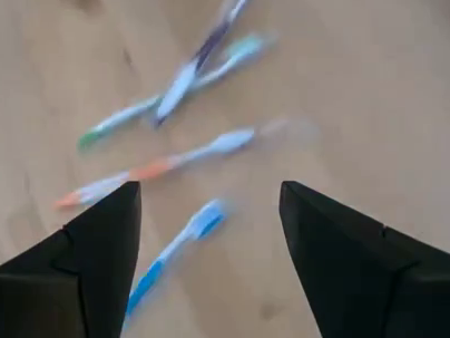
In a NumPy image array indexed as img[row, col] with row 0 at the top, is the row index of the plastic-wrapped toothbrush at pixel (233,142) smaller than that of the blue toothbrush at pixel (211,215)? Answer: yes
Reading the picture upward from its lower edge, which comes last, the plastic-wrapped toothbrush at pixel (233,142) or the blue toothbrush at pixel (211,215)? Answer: the plastic-wrapped toothbrush
